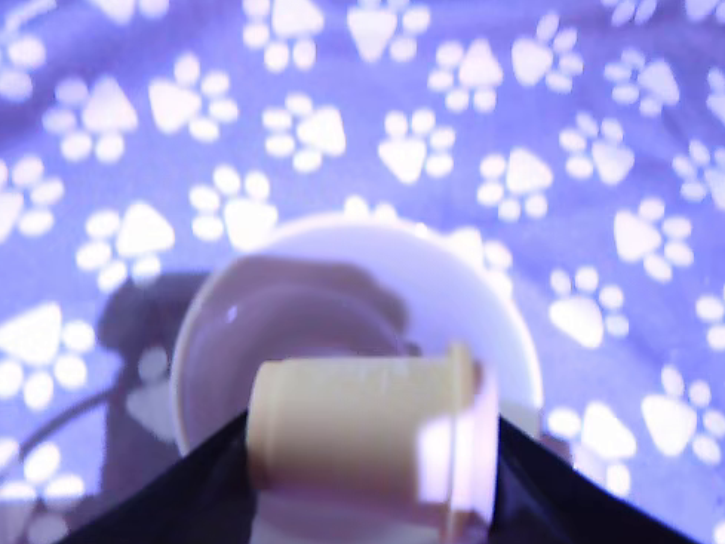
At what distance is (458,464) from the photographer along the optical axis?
0.103 m

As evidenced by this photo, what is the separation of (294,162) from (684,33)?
18.3cm

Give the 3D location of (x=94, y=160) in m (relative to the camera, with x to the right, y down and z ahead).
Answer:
(-0.097, -0.040, 0.239)

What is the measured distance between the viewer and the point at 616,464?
0.748ft

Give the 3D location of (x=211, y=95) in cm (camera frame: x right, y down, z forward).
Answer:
(-5.8, -6.7, 25.5)

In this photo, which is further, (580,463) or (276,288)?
(580,463)

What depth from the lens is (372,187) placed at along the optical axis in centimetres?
25.3

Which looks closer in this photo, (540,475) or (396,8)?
(540,475)

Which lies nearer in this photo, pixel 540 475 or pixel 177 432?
pixel 540 475

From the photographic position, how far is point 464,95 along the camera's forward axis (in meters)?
0.275

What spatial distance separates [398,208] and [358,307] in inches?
2.94

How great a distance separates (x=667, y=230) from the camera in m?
0.266

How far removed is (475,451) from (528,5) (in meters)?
0.229

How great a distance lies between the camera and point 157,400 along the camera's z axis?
8.33 inches

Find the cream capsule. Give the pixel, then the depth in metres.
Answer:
(369, 436), 0.108 metres

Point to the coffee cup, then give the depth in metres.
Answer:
(353, 328), 0.193 metres

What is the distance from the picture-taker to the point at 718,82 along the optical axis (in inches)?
11.74

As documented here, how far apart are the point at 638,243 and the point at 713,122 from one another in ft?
0.238

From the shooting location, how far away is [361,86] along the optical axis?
0.268 metres
